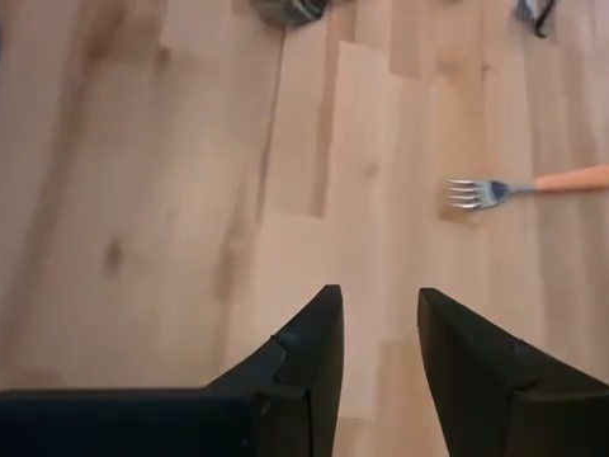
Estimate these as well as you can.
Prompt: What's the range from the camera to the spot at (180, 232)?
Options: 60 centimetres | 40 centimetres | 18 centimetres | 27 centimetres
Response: 27 centimetres

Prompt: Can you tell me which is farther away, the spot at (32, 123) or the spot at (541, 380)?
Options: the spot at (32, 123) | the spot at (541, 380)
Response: the spot at (32, 123)

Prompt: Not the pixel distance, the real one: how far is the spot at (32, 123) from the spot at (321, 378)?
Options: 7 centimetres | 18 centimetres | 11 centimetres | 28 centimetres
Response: 28 centimetres

